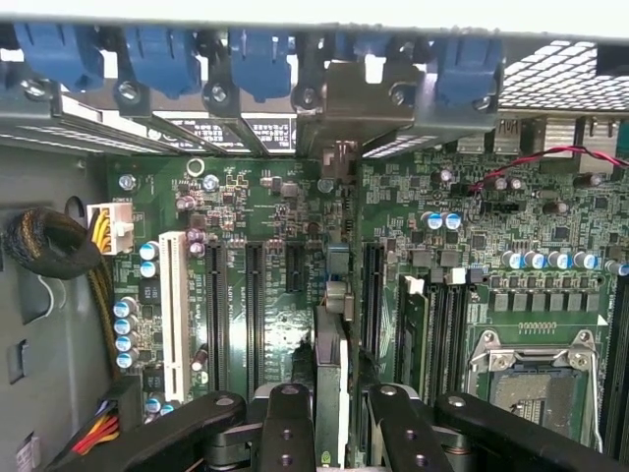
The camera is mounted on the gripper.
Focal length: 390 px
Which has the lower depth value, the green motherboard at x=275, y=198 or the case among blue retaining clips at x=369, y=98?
The case among blue retaining clips is the nearer one.
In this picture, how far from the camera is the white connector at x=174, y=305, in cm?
Close to 19.3 cm.
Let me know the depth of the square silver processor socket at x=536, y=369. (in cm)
Approximately 21.7 cm.
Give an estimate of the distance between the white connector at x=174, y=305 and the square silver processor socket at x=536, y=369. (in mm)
Straight line: 201 mm.
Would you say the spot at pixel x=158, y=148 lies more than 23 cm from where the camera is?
nope
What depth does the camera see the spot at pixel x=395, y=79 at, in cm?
It's about 8.8 cm away.
